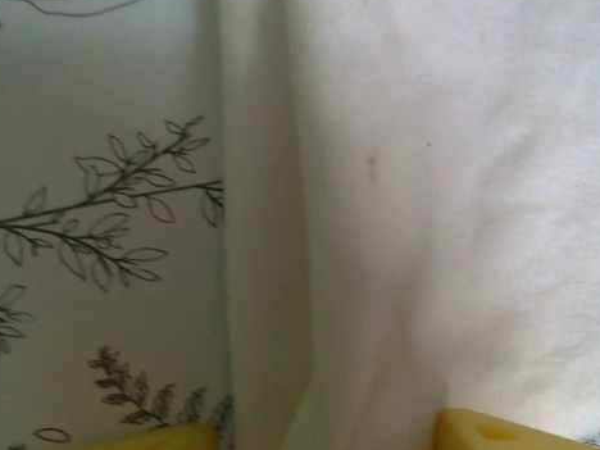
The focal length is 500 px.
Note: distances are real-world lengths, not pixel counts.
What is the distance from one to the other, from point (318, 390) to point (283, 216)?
30 millimetres

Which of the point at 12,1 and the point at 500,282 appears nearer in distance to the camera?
the point at 12,1

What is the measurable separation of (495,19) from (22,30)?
7.8cm

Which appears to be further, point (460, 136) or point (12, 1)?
point (460, 136)

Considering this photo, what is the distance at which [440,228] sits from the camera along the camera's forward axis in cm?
9.2

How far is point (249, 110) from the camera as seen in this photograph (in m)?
0.077

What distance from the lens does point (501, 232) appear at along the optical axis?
0.099m

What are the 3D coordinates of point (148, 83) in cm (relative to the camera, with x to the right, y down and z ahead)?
(-2.3, -2.1, 7.6)

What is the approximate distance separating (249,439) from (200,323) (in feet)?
0.070

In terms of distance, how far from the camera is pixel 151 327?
0.081 meters

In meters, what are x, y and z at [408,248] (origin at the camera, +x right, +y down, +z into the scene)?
(0.019, 0.004, 0.088)

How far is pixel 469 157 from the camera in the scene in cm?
9.4

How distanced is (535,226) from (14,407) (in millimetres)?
100

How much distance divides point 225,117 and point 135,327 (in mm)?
36

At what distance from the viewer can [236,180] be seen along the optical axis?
7.8 centimetres

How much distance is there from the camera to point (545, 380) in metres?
0.105

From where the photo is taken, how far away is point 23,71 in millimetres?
70

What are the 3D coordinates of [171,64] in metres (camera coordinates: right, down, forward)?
(-0.019, -0.024, 0.077)

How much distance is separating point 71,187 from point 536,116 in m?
0.086

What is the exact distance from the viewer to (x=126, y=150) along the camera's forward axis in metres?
0.076
